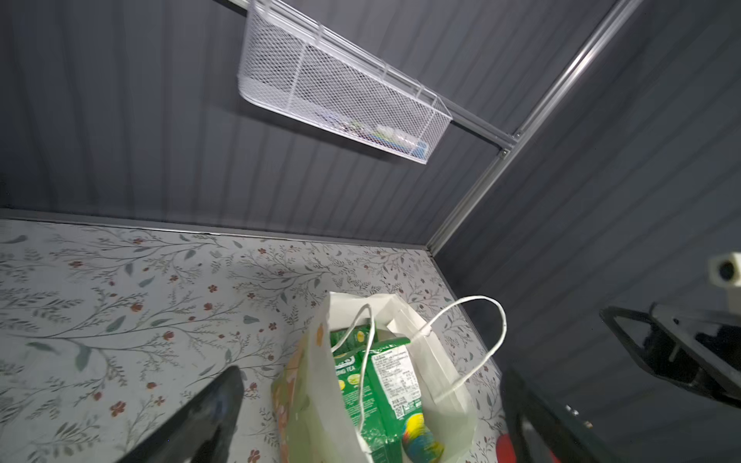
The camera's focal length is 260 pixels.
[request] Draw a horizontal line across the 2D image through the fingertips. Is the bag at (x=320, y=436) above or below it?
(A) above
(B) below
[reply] (B)
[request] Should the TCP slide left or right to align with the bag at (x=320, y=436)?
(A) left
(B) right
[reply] (A)
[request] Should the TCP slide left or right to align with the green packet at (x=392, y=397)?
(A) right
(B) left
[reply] (A)
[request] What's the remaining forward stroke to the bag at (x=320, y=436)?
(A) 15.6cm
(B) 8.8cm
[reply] (B)
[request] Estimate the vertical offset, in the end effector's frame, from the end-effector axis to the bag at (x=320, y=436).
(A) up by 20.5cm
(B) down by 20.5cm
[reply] (B)
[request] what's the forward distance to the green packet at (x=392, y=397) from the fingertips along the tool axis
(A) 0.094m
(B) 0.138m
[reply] (B)
